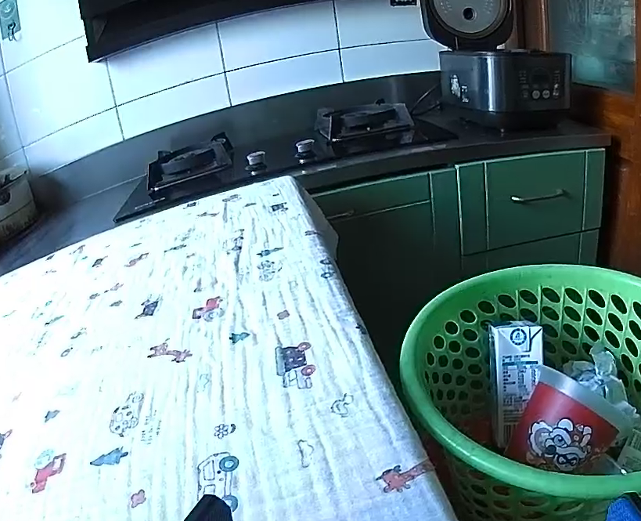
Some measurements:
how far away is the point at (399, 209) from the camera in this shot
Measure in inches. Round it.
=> about 38 in
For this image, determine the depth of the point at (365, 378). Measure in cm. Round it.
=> about 31 cm
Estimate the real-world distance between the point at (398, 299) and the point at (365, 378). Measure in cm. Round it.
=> about 75 cm
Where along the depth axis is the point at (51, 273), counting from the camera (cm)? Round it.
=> about 71 cm
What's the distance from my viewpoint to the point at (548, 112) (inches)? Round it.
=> about 38 in
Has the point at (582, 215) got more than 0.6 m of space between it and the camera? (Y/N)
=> Y
